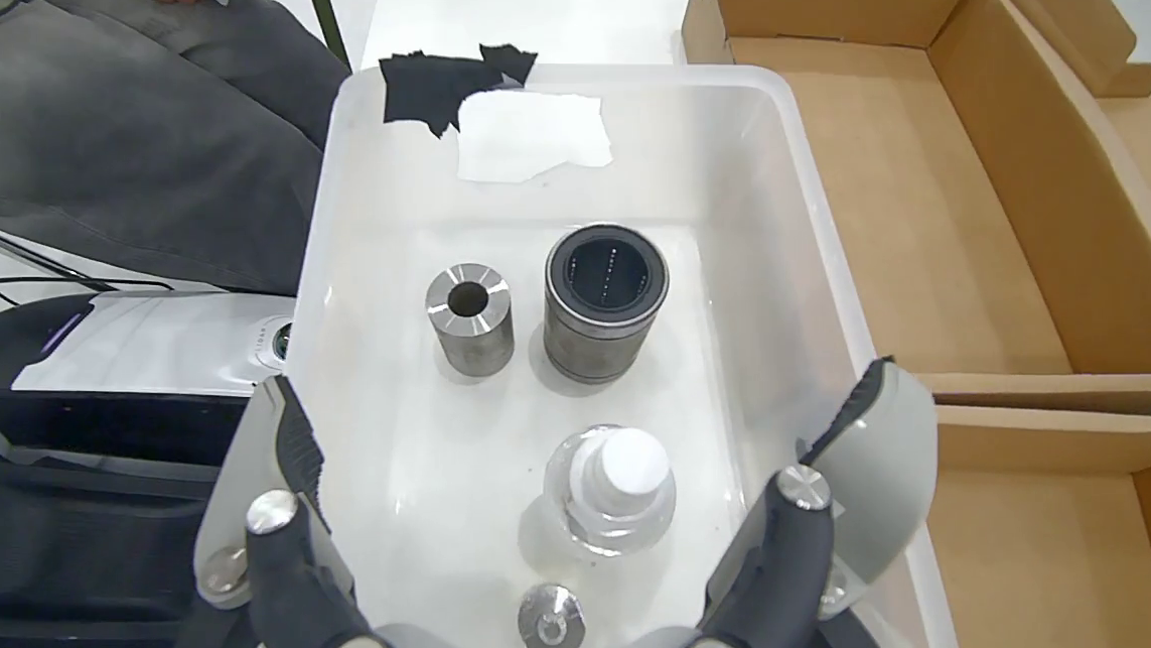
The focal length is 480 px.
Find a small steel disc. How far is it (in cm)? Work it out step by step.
Location: (552, 617)
Endpoints: (520, 631), (581, 614)
Apparent size = sqrt((581 - 520)^2 + (631 - 614)^2) = 63 px
True size ≈ 2.2 cm
Depth = focal length * true size / apparent size = 480 * 2.2 / 63 = 16.8 cm
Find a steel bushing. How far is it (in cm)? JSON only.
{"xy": [471, 319], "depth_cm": 21.4}
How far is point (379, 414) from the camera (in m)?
0.25
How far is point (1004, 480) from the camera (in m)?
0.24
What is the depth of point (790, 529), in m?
0.08
